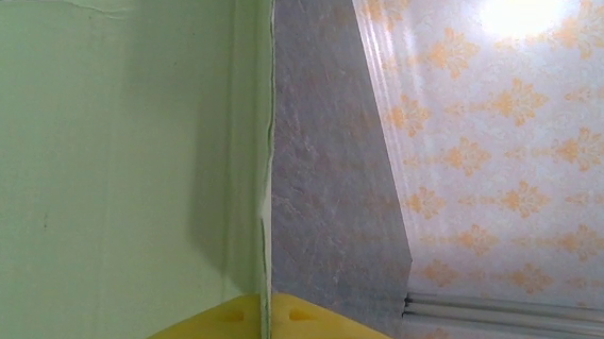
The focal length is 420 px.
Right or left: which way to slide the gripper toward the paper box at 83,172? Left.
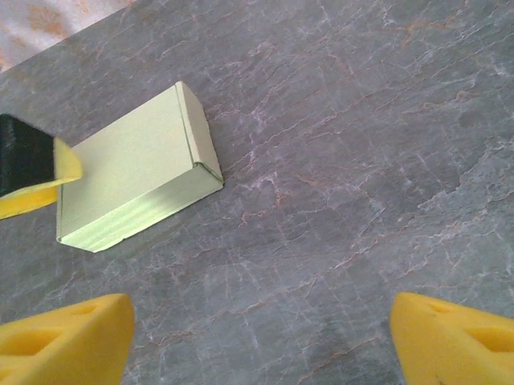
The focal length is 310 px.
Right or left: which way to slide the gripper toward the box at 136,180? Left.
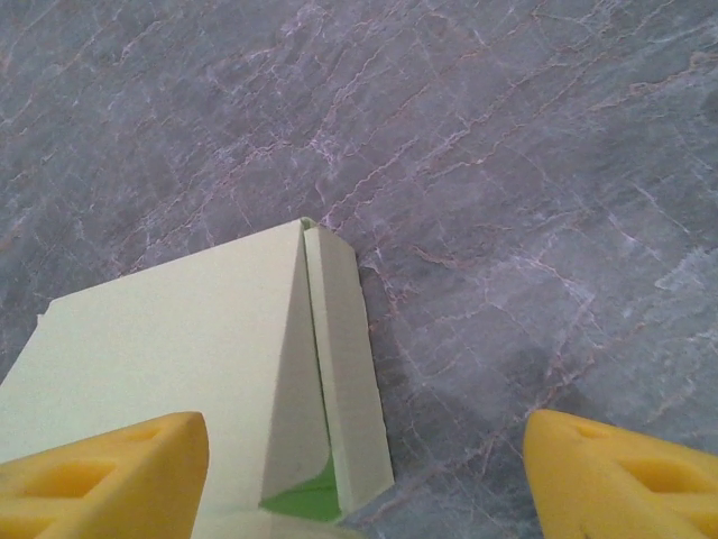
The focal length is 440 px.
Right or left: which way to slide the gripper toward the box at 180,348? Left.
